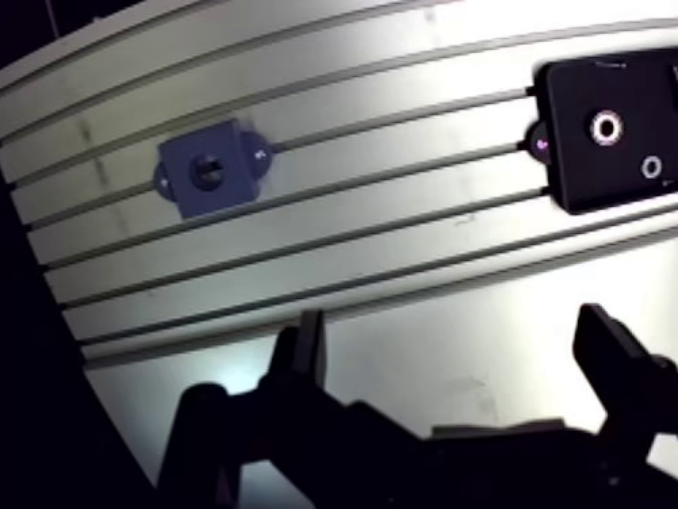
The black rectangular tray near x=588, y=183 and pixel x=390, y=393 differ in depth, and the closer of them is the black rectangular tray near x=588, y=183.
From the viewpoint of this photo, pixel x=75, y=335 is 55.4cm away.
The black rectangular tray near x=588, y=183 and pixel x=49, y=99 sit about 54.7cm from each other.
